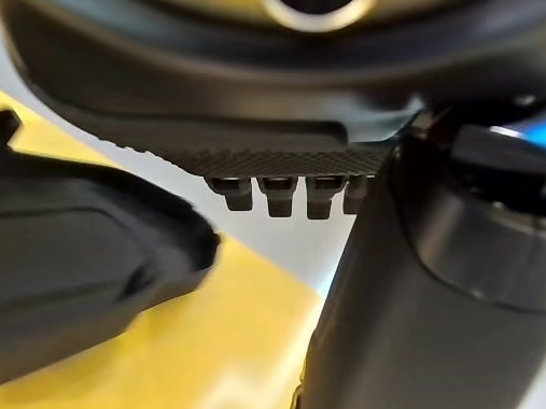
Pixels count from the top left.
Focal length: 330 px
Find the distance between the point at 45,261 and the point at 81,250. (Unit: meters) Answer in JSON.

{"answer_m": 0.01}

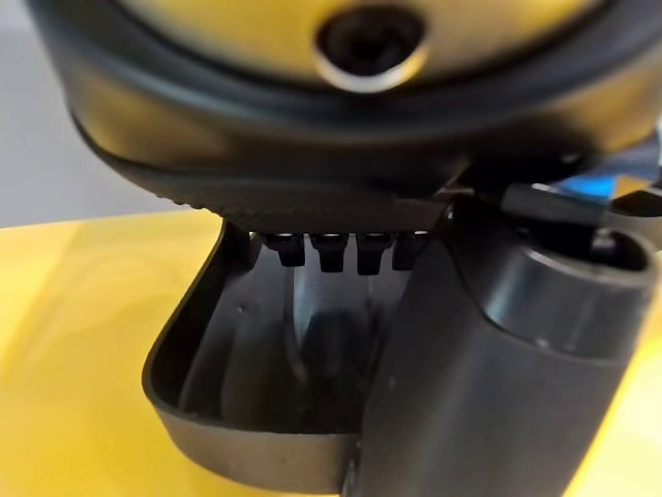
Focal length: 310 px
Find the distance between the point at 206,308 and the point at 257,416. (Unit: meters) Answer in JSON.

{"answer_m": 0.06}

